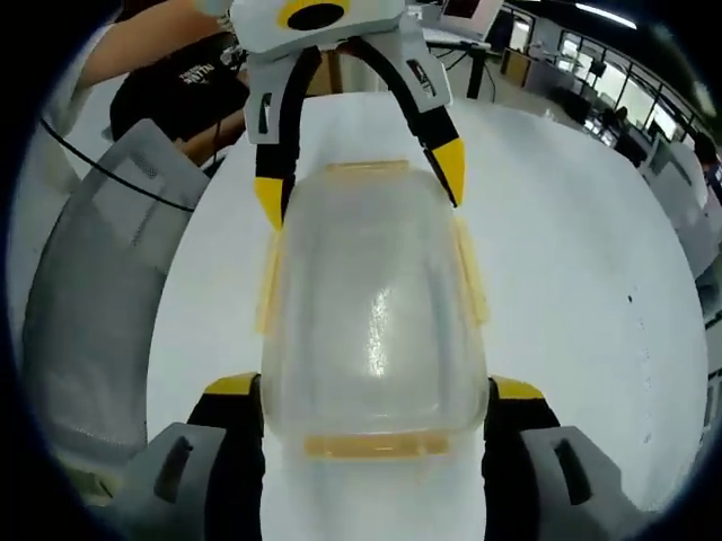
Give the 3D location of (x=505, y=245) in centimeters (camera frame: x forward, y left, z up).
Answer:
(21.4, -13.9, 2.9)

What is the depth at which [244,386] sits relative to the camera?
0.085 metres

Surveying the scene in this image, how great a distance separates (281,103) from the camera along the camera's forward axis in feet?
0.356

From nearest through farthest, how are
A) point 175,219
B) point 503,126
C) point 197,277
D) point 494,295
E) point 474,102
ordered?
1. point 494,295
2. point 197,277
3. point 175,219
4. point 503,126
5. point 474,102

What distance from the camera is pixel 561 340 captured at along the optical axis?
0.164 meters

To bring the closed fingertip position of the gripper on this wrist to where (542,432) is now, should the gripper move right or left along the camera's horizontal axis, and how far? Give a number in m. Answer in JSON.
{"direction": "right", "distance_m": 0.047}

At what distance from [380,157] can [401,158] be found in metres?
0.026

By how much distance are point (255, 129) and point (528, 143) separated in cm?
44.4

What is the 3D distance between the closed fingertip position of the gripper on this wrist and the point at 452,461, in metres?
0.098

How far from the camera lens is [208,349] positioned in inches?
6.83

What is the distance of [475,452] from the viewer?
5.14 inches

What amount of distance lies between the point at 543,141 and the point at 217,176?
23.74 inches

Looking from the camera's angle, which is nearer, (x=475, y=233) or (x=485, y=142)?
(x=475, y=233)

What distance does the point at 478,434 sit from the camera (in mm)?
136

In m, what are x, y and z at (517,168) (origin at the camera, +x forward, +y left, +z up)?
(0.277, -0.217, 0.155)

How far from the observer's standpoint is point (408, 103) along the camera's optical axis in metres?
0.111

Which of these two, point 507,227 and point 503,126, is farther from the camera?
point 503,126

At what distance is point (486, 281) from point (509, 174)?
0.606 ft

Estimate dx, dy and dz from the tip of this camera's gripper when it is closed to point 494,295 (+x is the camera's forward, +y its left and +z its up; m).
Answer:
(0.062, -0.098, 0.036)

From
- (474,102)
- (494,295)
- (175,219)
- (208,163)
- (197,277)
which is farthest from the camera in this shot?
(208,163)

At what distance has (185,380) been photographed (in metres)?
0.158

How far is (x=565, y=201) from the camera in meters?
0.249

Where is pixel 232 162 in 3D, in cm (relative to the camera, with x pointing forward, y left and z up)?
(30.7, 22.0, 17.8)

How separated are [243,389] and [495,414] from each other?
0.341 ft

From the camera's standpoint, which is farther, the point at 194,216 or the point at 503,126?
the point at 503,126

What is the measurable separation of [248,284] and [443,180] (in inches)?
7.36

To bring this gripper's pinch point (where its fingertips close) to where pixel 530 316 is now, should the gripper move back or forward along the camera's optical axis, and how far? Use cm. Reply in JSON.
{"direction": "forward", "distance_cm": 5.0}
